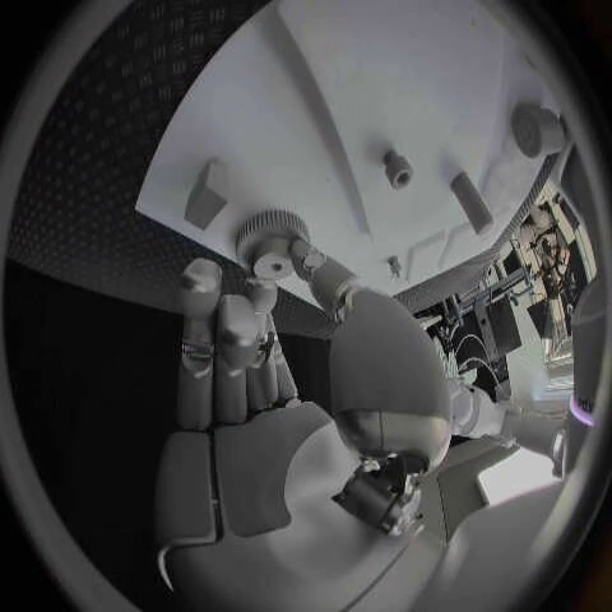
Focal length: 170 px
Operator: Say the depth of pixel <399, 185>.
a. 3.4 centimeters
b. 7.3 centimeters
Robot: b. 7.3 centimeters
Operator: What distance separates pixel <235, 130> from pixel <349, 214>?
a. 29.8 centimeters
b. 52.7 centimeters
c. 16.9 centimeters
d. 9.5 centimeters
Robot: d. 9.5 centimeters
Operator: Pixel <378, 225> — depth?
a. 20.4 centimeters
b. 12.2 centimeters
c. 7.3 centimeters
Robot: b. 12.2 centimeters
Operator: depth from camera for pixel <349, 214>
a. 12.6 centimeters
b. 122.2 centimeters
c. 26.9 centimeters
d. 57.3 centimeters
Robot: a. 12.6 centimeters
